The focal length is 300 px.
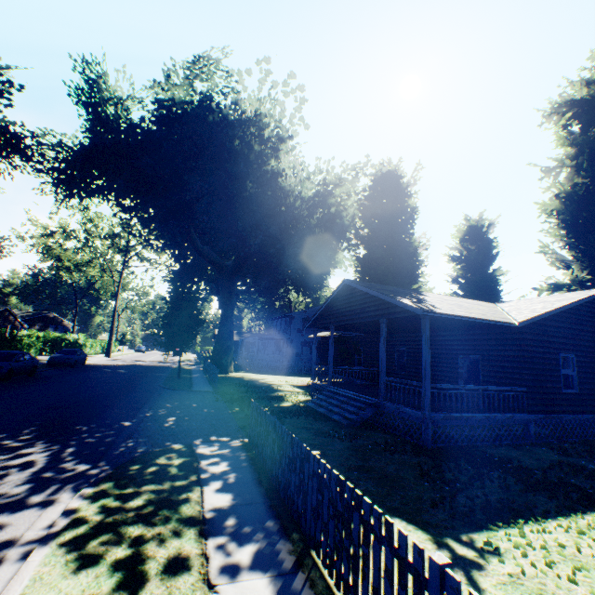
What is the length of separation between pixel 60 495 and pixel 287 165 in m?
27.8

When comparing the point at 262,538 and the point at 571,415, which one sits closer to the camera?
the point at 262,538

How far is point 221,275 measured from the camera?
33500 mm

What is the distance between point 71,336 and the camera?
4253cm

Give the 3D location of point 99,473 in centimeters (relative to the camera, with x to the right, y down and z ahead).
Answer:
(-418, 371, 627)

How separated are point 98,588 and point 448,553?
4.70m

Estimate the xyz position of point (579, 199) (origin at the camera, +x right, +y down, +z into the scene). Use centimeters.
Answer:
(1861, -647, 1962)

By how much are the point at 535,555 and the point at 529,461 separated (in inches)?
232

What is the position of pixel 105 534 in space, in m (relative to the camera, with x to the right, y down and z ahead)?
(-2.72, 3.36, 4.22)

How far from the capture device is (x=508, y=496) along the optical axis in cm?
661

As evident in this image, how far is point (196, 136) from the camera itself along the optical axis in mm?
23156

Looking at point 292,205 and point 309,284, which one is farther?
point 309,284

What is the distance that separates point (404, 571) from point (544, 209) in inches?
1075

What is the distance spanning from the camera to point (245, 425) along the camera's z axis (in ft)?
35.8

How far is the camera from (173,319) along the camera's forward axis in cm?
2322

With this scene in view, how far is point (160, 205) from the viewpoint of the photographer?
1058 inches

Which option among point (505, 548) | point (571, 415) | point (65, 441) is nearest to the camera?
point (505, 548)

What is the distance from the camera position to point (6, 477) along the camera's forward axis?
229 inches

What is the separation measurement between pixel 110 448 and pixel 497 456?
447 inches

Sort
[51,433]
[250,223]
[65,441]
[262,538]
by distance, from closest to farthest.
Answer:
[262,538] → [65,441] → [51,433] → [250,223]

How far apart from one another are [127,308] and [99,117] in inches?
2289

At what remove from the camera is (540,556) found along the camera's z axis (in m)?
4.59

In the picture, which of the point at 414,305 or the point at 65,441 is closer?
the point at 65,441
